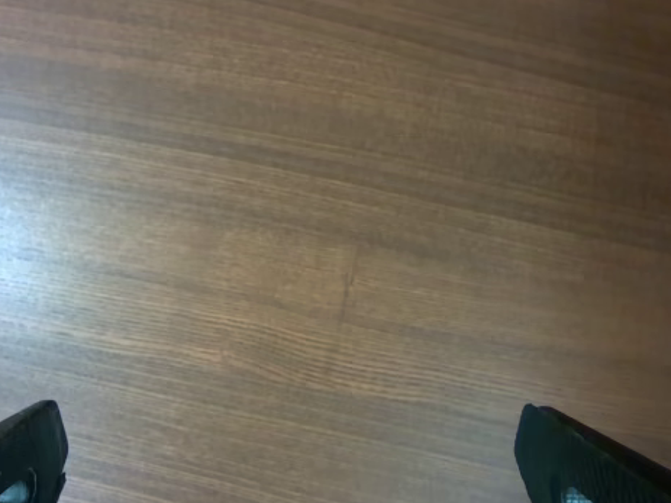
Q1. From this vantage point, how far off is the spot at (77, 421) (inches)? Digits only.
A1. 12

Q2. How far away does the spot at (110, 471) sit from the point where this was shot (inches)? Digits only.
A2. 12

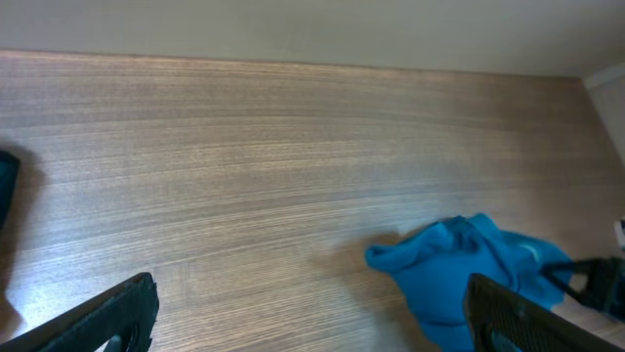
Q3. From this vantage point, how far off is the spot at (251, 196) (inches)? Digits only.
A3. 16

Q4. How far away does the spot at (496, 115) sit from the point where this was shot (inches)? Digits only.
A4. 25

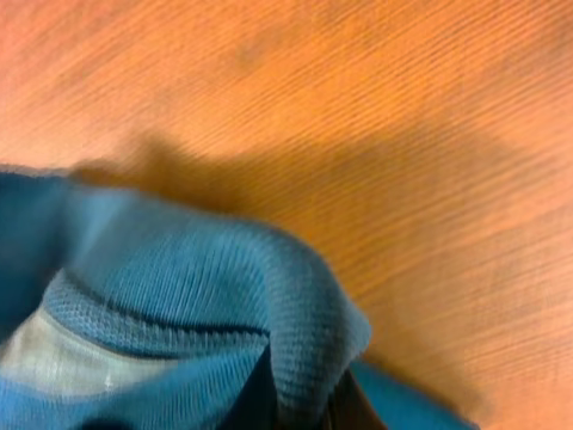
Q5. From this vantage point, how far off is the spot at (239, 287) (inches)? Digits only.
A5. 5

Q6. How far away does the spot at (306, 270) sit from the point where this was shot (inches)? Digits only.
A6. 4

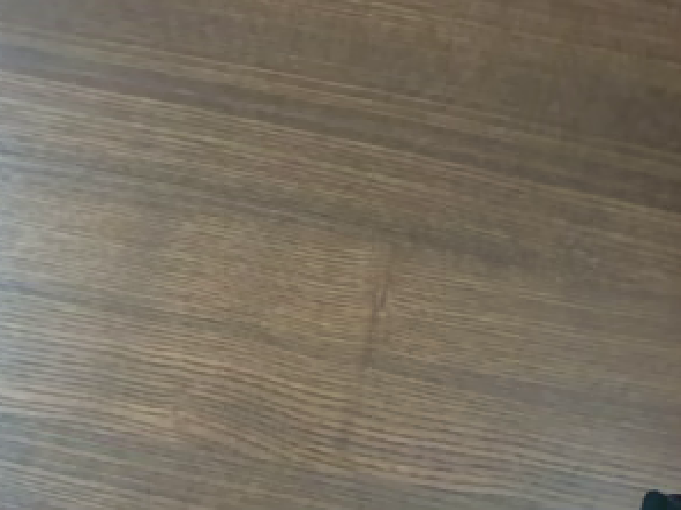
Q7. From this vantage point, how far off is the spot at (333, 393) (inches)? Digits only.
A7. 13

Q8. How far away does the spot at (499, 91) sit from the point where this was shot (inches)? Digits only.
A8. 14

